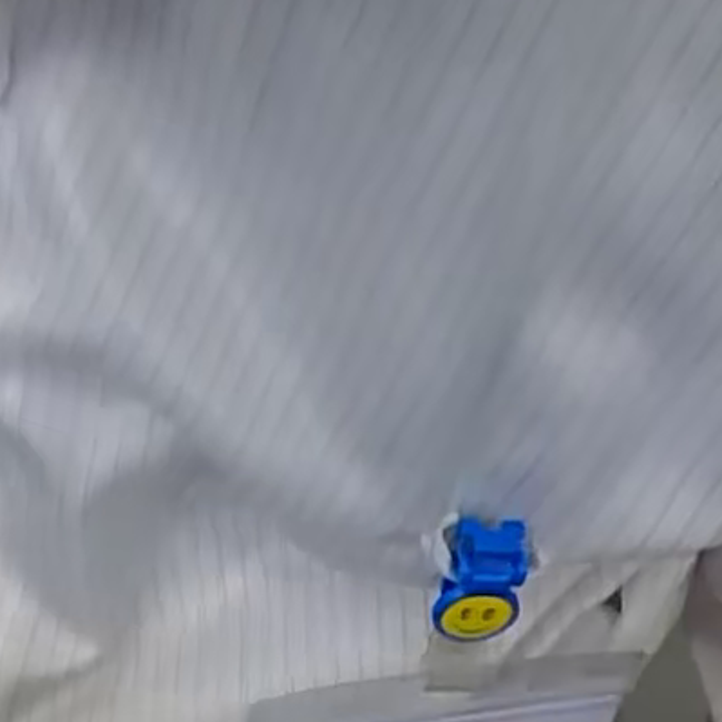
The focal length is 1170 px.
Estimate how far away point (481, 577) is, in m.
0.25
